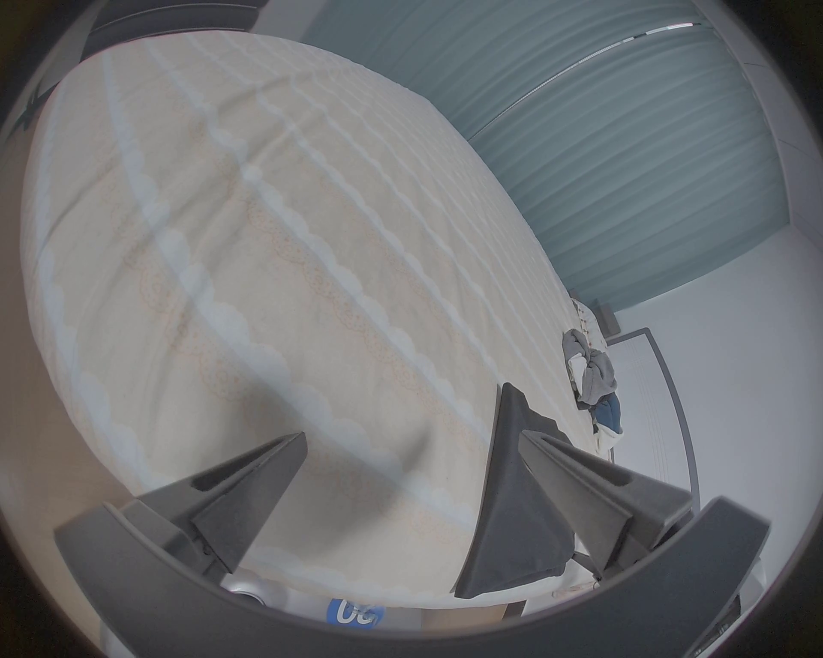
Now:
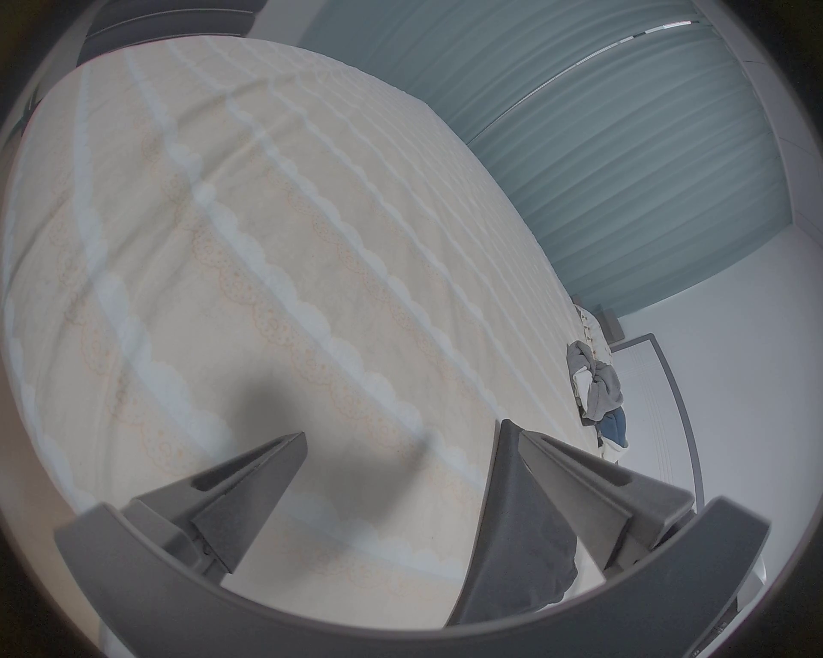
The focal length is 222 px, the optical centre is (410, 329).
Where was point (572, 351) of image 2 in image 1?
[567, 338]
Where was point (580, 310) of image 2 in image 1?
[577, 303]
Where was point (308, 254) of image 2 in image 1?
[342, 229]
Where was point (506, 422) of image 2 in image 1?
[506, 385]
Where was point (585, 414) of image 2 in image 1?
[580, 397]
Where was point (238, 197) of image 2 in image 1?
[281, 179]
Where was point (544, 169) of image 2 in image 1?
[542, 166]
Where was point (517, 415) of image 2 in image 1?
[516, 382]
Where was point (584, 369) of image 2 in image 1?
[579, 355]
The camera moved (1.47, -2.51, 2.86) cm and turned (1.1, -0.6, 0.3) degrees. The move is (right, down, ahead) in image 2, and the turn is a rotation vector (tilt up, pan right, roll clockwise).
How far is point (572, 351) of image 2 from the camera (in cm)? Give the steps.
Same point in image 1: (567, 338)
Lens distortion: too large to triangulate
Estimated depth ≈ 54.5 cm
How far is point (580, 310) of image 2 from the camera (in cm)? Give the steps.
Same point in image 1: (577, 303)
Lens distortion: too large to triangulate
Estimated depth ≈ 121.4 cm
